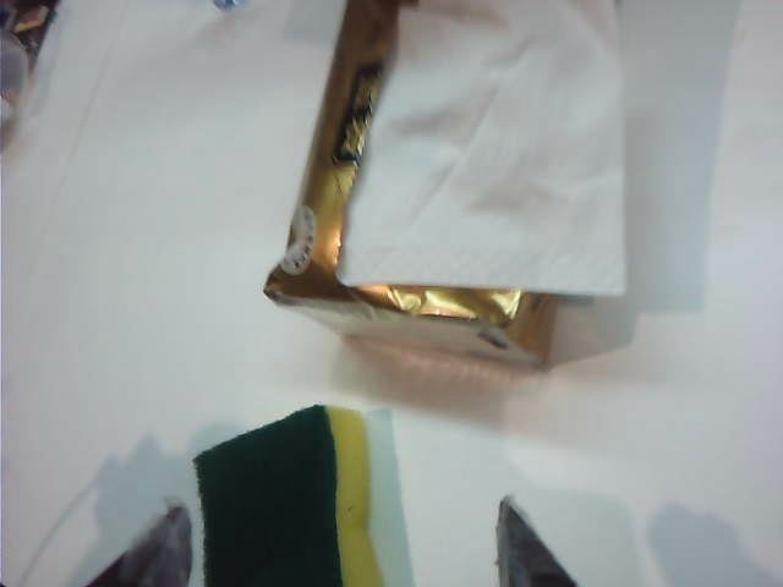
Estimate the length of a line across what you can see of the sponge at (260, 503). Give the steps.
Actual size ≈ 7.1 cm
Edges: (201, 509), (368, 494)
Size in the image = √((368 − 201)² + (509 − 494)²) = 168 px
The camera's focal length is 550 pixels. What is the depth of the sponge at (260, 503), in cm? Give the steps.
Distance from the camera = focal length × actual size / size in the image = 550 × 7.1 / 168 = 23.2 cm
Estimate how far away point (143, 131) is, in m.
0.425
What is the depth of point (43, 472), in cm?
35.9
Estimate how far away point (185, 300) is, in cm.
33.2
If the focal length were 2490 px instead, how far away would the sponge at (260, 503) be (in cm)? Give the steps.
Distance from the camera = focal length × actual size / size in the image = 2490 × 7.1 / 168 = 105.2 cm
